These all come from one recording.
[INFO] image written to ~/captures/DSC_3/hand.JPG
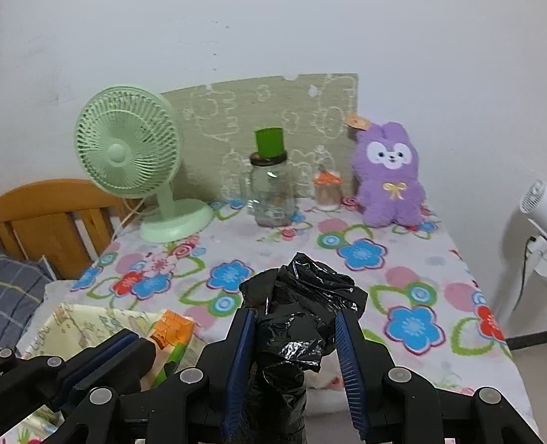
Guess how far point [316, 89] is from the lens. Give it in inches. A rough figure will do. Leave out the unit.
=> 23
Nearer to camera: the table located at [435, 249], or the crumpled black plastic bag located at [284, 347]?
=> crumpled black plastic bag
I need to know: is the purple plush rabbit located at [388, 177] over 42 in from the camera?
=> Nope.
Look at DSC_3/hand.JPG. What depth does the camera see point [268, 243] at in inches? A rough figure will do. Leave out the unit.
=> 22
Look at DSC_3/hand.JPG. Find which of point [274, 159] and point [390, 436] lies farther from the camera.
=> point [274, 159]
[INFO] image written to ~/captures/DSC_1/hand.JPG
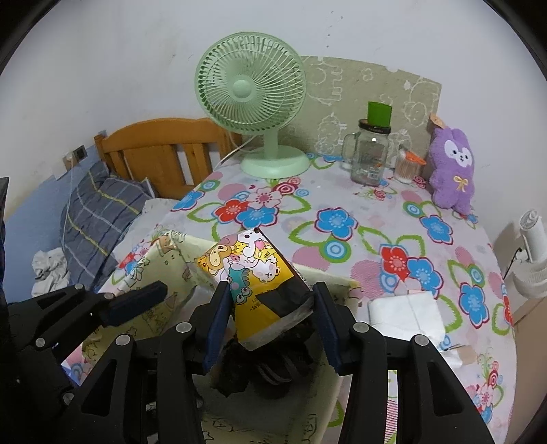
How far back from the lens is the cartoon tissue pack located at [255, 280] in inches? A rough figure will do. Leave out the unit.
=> 5
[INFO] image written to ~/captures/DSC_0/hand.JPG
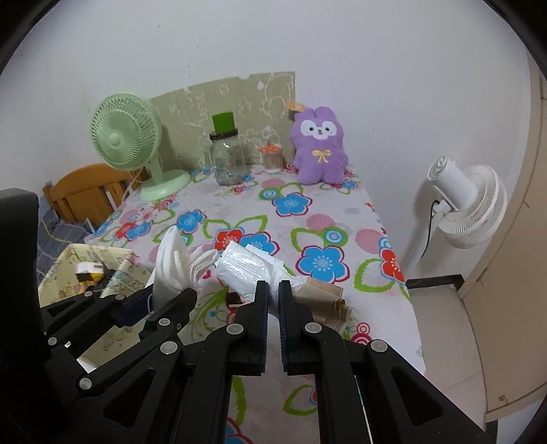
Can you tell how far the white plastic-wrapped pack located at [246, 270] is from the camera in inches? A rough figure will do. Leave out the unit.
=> 5
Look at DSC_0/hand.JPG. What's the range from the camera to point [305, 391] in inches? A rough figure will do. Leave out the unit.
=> 7
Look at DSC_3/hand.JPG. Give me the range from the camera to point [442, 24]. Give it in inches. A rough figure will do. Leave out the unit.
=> 18
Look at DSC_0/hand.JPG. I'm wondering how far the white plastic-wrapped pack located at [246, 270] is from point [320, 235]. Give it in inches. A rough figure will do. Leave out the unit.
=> 10
